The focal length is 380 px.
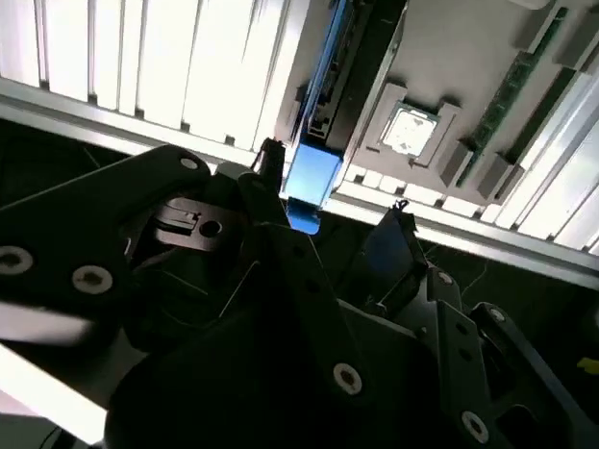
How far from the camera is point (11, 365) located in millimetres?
60

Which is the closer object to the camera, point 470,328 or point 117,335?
point 117,335

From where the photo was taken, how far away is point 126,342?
6.8 cm

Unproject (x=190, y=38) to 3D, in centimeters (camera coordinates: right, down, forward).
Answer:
(-8.2, -14.0, 28.5)

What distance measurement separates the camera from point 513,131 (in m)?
0.303

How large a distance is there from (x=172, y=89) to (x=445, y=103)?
0.705ft

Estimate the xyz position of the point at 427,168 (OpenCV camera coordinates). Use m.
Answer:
(0.106, -0.046, 0.314)

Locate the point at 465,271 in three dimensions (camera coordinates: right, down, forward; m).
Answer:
(0.636, 0.180, 1.452)

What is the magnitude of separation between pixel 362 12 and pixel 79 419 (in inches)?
5.76

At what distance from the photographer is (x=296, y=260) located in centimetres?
8.5

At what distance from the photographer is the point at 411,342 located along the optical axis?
0.291ft

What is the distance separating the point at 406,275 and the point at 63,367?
0.310 feet

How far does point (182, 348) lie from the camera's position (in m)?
0.065

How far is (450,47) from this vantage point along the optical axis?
0.275 m

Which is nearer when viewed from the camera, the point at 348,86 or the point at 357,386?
the point at 357,386

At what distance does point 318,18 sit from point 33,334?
27.3 cm

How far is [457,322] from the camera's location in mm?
94

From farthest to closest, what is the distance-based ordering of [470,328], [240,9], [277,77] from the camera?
[277,77] → [240,9] → [470,328]

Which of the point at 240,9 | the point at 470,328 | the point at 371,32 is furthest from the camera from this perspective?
the point at 240,9

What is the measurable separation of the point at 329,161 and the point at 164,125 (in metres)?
0.212

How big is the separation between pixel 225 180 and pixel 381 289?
0.061 meters

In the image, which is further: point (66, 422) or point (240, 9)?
point (240, 9)

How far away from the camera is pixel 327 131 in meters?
0.163
